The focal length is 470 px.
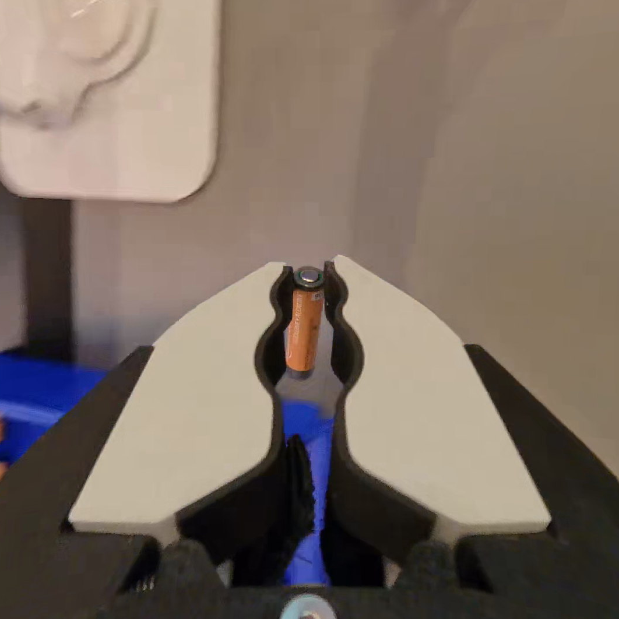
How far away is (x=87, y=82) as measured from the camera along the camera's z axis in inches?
11.81

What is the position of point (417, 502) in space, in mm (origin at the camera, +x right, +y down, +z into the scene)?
(15, 27, 65)

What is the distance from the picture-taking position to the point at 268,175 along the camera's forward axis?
287 millimetres

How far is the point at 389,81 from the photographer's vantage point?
0.850 ft

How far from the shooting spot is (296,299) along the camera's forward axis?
0.456 feet

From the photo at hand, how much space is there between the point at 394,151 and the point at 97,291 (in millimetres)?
224

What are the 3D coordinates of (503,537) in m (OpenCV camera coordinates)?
(0.025, 0.030, 0.062)

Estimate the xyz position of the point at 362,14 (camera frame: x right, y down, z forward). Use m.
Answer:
(0.030, -0.164, 0.258)

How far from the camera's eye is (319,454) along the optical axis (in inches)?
9.61

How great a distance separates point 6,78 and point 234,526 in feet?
1.225

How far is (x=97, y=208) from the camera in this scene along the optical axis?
0.324 m

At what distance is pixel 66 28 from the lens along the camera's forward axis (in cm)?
29.5

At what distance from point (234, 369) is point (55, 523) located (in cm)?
3.6

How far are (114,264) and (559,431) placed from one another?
310 millimetres

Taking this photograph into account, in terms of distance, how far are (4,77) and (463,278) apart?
33.5 cm

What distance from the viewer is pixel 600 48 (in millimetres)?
230

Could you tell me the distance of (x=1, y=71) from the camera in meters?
0.322
